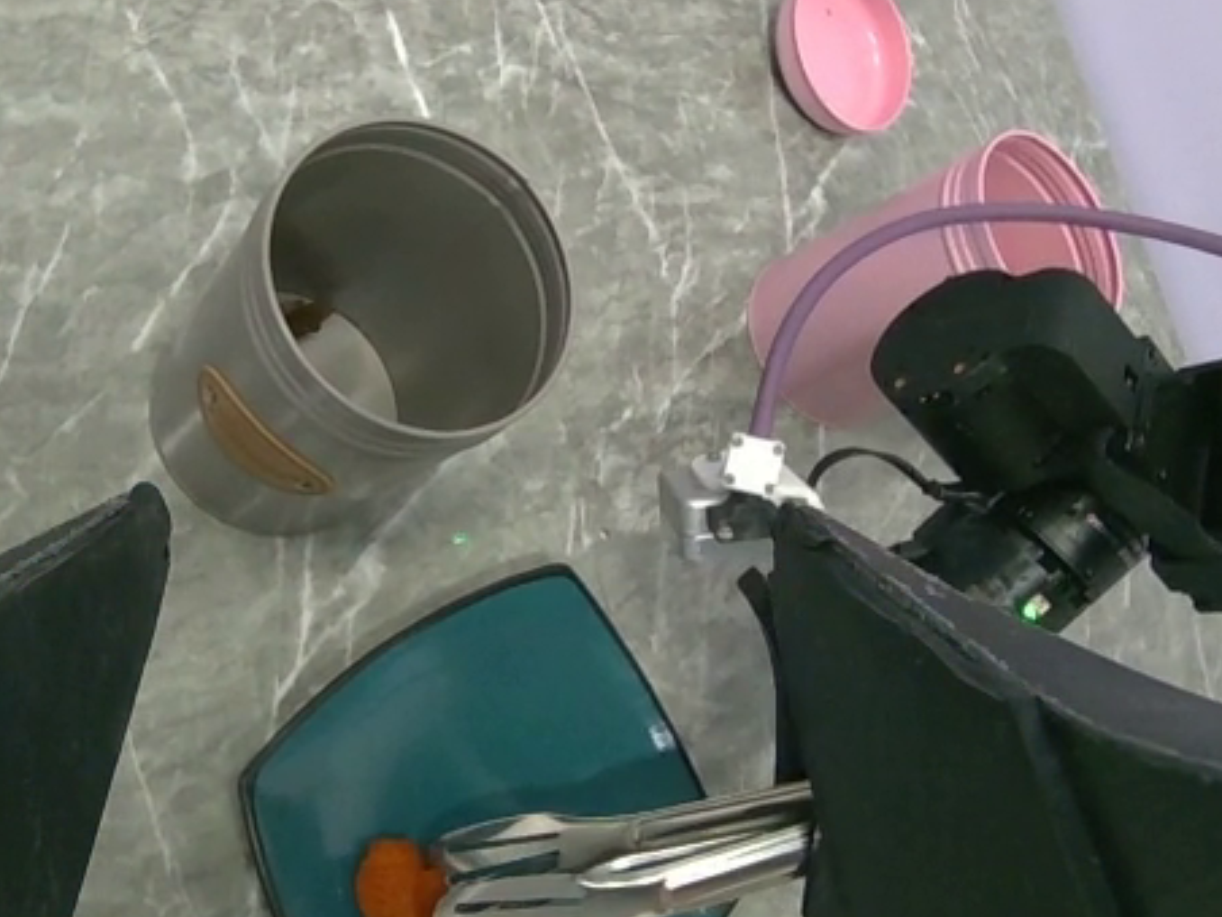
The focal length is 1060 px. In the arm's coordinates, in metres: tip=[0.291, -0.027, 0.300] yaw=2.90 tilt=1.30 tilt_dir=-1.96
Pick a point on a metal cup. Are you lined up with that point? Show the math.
Metal cup: pixel (382, 323)
Going straight down, the gripper lands at: (123, 697)
Gap right in the image: about 0.077 m
Gap up in the image: about 0.154 m
Image right, in the arm's axes = (cos(yaw), sin(yaw)) = (cos(2.90), sin(2.90)) = (-0.971, 0.239)
Image up, in the arm's axes = (-sin(yaw), cos(yaw)) = (-0.239, -0.971)
Move = gap right * image right + gap up * image up = 0.077 * (-0.971, 0.239) + 0.154 * (-0.239, -0.971) = (-0.112, -0.131) m
New position = tip + move = (0.291, -0.027) + (-0.112, -0.131) = (0.179, -0.158) m
Length of the move = sqrt((-0.112)^2 + (-0.131)^2) = 0.172 m
Lined up (within 0.02 m)? 0.172 >= 0.02, so no
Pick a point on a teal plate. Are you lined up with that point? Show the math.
Teal plate: pixel (506, 701)
Going straight down, the gripper lands at: (123, 697)
Gap right in the image: about 0.151 m
Gap up in the image: about 0.006 m
Image right, in the arm's axes = (cos(yaw), sin(yaw)) = (cos(2.90), sin(2.90)) = (-0.971, 0.239)
Image up, in the arm's axes = (-sin(yaw), cos(yaw)) = (-0.239, -0.971)
Move = gap right * image right + gap up * image up = 0.151 * (-0.971, 0.239) + 0.006 * (-0.239, -0.971) = (-0.148, 0.030) m
New position = tip + move = (0.291, -0.027) + (-0.148, 0.030) = (0.143, 0.003) m
Length of the move = sqrt((-0.148)^2 + 0.030^2) = 0.151 m
Lined up (within 0.02 m)? 0.151 >= 0.02, so no
